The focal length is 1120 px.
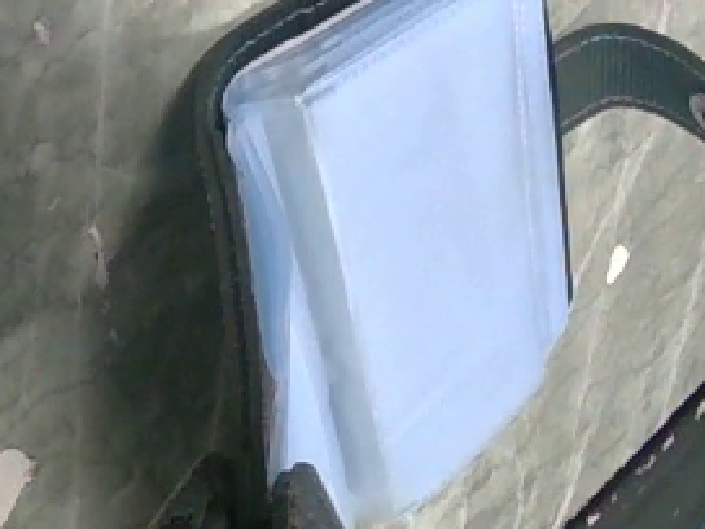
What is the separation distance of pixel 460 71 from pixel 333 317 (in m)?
0.05

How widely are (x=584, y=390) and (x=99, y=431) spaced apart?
15.6 centimetres

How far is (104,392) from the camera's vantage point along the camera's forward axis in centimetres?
18.0

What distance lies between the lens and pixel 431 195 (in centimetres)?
19.8

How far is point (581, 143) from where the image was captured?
0.852ft

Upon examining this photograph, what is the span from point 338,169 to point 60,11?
4.9 cm

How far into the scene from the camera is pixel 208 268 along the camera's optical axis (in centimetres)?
18.8

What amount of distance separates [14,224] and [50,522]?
52 millimetres

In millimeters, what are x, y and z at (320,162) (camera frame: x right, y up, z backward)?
(-5, 16, -177)

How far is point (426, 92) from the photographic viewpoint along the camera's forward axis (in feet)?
0.63

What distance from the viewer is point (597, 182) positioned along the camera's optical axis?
27.0cm

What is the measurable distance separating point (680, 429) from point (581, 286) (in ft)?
0.32

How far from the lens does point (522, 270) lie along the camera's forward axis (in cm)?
22.5

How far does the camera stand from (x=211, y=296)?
19.0cm

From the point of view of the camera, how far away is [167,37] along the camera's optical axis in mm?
168

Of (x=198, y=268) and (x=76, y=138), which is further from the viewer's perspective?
(x=198, y=268)

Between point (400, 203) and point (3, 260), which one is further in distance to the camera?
point (400, 203)

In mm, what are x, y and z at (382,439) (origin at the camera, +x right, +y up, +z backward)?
(5, -32, -206)

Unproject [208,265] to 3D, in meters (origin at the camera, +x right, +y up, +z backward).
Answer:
(-0.024, 0.000, -0.188)

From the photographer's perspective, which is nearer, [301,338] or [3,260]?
[3,260]

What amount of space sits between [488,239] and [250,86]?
63 mm
